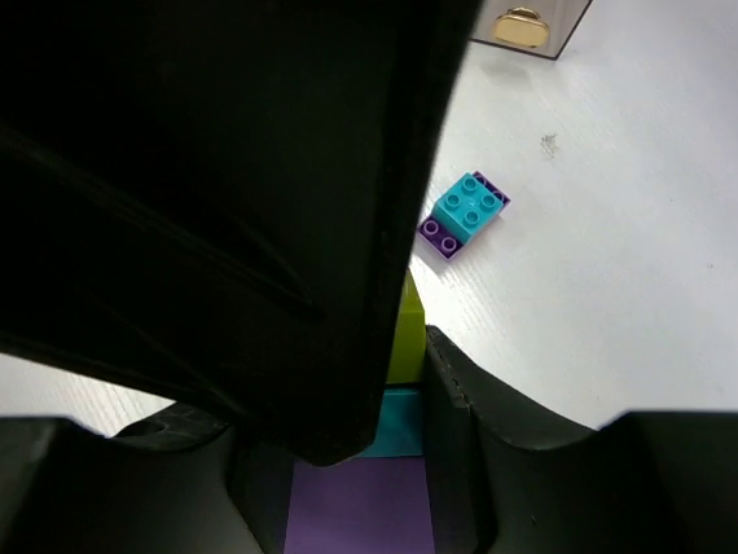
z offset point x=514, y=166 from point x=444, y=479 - 27 centimetres
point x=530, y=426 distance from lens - 7 centimetres
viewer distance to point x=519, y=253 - 35 centimetres
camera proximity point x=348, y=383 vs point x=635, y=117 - point x=348, y=383
